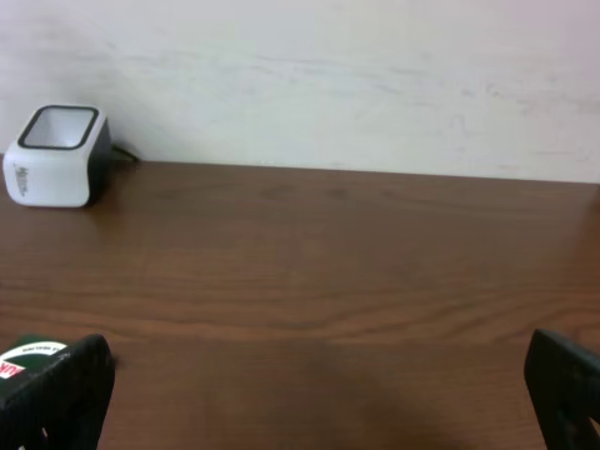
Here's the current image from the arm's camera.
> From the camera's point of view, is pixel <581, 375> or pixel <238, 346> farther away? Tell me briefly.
Probably pixel <238, 346>.
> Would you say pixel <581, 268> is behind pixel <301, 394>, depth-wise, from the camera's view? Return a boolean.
true
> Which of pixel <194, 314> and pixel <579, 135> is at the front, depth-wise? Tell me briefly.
Pretty sure it's pixel <194, 314>.
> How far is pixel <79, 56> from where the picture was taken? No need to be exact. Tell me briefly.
That's 522 mm.
